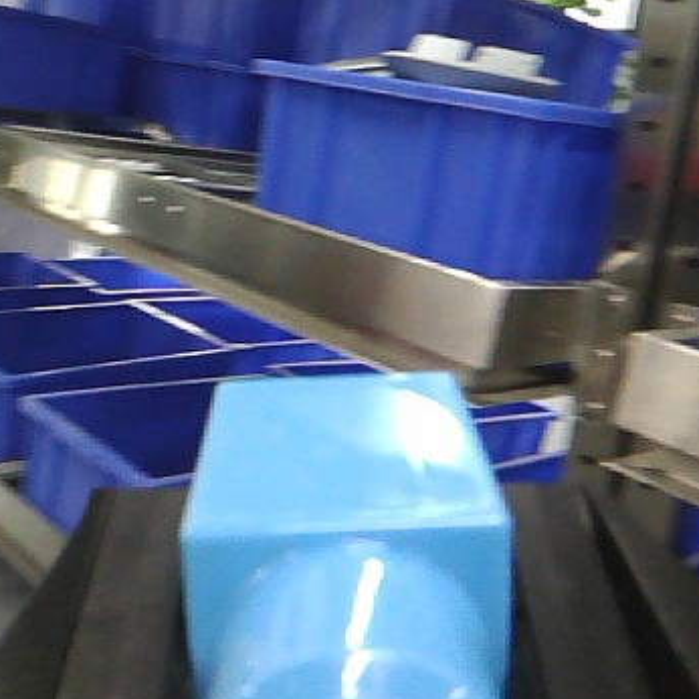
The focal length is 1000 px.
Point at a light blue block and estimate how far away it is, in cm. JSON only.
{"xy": [346, 544], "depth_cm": 9.2}
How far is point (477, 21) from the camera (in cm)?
121.2
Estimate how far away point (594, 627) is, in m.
0.093
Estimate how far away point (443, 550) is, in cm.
9.3
